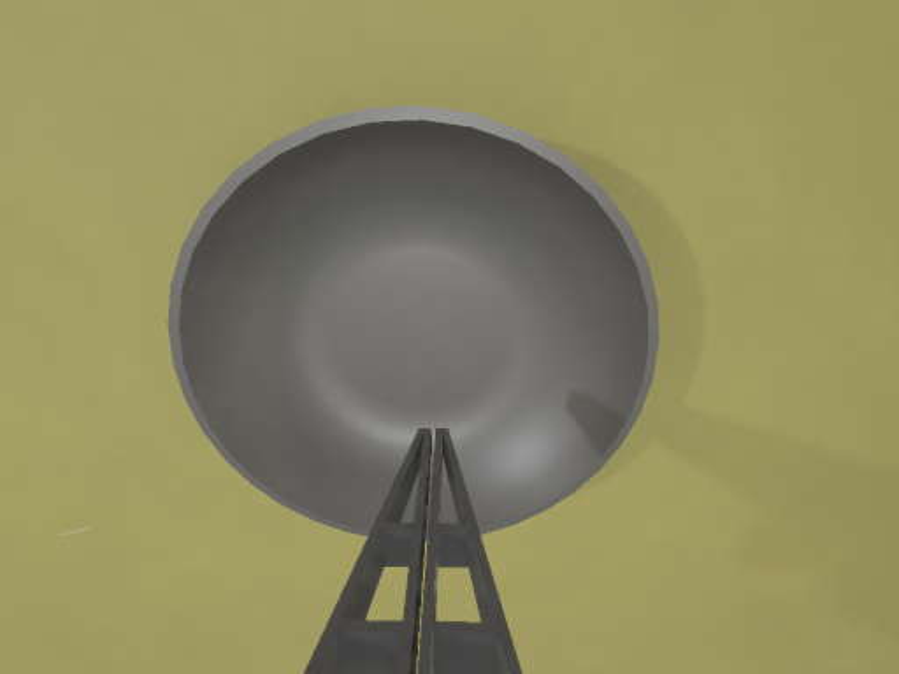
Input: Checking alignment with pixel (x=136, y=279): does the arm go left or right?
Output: I'd say left.
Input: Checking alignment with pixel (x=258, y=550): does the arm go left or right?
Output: I'd say left.
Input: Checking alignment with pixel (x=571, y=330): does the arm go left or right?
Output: I'd say right.
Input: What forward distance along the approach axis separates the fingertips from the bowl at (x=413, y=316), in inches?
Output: Close to 2.3in.
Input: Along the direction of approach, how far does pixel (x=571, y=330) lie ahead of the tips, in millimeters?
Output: Approximately 55mm.
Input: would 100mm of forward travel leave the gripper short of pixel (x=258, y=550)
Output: no
